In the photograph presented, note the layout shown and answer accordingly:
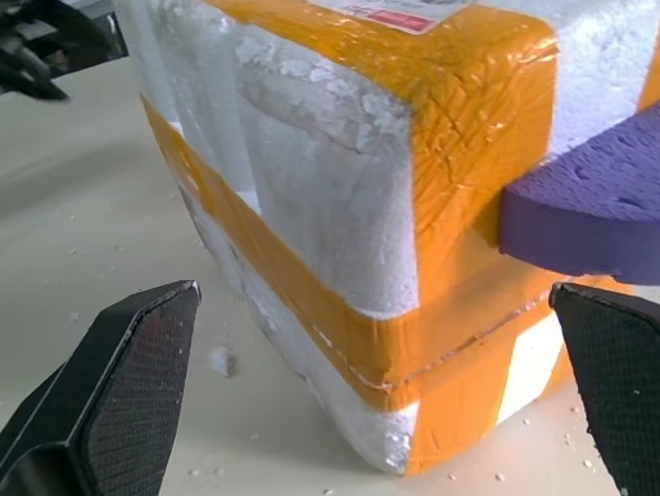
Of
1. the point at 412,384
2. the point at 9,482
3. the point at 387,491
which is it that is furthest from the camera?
the point at 387,491

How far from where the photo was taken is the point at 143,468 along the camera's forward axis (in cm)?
7.0

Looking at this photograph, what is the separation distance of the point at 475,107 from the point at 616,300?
42mm

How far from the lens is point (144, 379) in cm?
7.2

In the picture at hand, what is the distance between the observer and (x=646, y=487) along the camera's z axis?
74 millimetres

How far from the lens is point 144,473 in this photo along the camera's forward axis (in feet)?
0.232

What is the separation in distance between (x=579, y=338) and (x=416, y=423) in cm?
11.2

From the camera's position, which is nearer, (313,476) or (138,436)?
(138,436)

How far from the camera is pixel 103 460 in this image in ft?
0.195

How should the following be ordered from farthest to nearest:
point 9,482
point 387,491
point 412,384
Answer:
point 387,491 → point 412,384 → point 9,482

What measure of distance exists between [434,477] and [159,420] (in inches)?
7.87

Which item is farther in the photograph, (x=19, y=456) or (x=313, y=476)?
(x=313, y=476)

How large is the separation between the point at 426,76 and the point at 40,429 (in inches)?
3.19

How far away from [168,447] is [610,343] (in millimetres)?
75

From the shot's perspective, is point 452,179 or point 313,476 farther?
point 313,476

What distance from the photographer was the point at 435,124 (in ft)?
0.310

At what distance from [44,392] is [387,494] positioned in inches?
8.34

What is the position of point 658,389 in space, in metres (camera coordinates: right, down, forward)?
(0.046, 0.020, 0.073)

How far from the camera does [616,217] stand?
10.6 centimetres

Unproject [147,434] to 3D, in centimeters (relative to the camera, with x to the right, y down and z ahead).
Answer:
(-2.7, 2.8, 7.2)

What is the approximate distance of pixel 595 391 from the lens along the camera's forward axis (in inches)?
3.51

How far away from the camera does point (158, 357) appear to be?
0.078 metres

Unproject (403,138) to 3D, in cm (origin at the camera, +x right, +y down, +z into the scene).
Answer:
(1.3, -2.0, 9.3)
